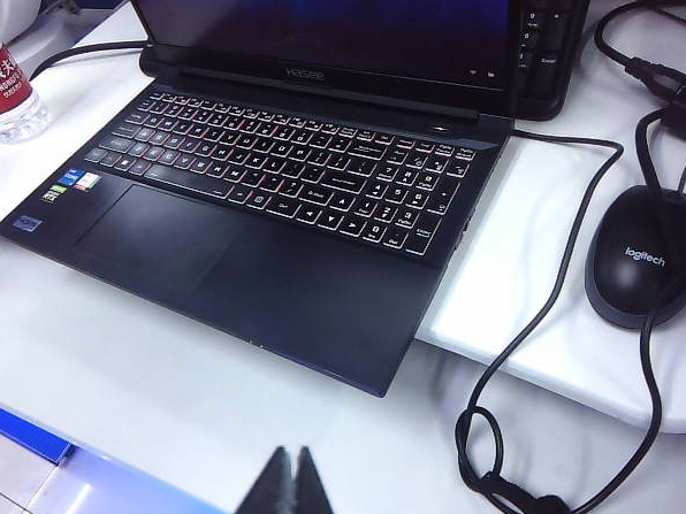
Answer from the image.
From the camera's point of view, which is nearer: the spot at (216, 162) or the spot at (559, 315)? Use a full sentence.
Out of the spot at (216, 162) and the spot at (559, 315), closest to the camera is the spot at (559, 315).
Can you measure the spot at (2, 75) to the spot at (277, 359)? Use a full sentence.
The direct distance between the spot at (2, 75) and the spot at (277, 359) works out to 38.7 cm.
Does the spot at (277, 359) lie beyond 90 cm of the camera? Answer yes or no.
no
